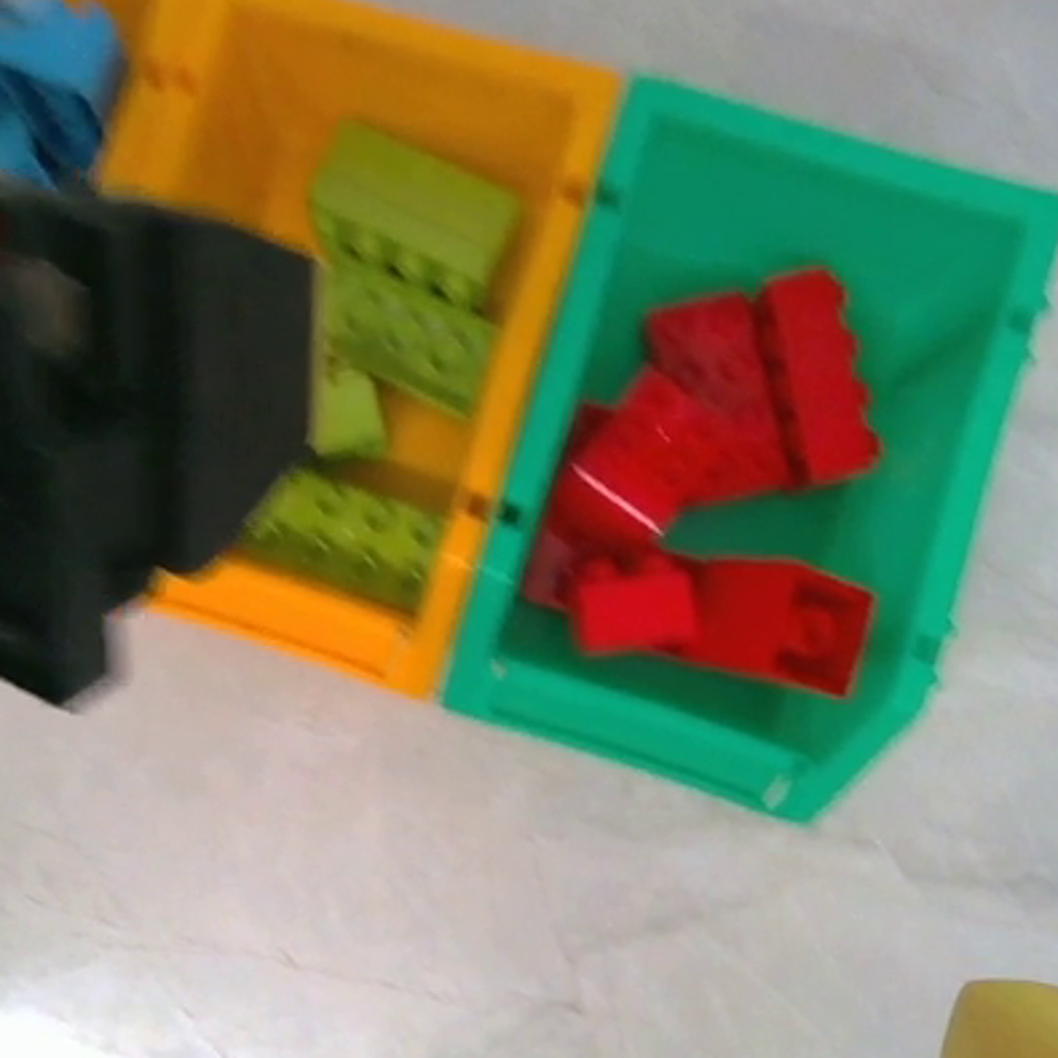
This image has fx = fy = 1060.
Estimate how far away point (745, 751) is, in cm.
30.0
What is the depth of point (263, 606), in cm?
32.1
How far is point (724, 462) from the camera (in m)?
0.312
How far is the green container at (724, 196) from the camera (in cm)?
29.1
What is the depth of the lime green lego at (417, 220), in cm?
33.2
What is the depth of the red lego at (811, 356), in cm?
31.9
